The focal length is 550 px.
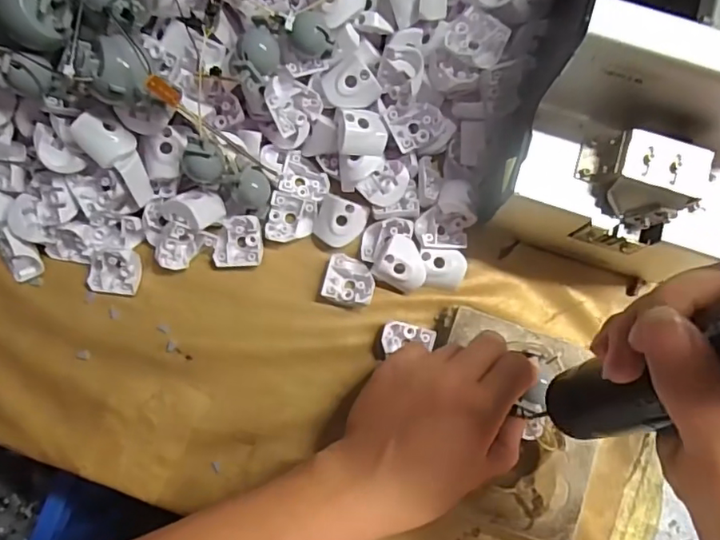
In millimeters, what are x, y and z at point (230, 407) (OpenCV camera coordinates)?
(-80, 85, 342)

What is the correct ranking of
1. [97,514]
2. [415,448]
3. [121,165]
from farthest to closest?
[97,514], [121,165], [415,448]

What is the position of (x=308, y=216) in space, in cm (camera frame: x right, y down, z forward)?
(-3.5, -3.6, 37.1)

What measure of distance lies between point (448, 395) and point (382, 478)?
5.0cm

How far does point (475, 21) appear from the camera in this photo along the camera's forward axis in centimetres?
33.5

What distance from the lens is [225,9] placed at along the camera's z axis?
1.090 feet

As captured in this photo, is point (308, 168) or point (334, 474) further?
point (308, 168)

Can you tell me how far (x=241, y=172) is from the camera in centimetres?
34.3

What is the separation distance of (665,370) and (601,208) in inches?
6.22

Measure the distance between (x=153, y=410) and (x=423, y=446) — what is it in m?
0.179

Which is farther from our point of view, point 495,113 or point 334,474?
point 495,113

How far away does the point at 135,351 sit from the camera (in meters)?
0.351

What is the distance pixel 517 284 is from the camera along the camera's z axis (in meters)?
0.365

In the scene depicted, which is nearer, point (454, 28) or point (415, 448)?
point (415, 448)

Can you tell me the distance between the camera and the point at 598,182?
301mm

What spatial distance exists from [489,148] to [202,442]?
26.4 centimetres

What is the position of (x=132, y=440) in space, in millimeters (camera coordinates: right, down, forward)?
(-140, 105, 341)

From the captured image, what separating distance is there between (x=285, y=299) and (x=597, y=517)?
234 mm

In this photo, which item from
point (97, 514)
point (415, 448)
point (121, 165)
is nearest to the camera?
point (415, 448)

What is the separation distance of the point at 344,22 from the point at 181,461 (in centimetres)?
28.7

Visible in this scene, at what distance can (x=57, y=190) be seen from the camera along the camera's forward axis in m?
0.341

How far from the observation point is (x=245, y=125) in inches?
14.53

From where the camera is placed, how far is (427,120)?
0.351 metres
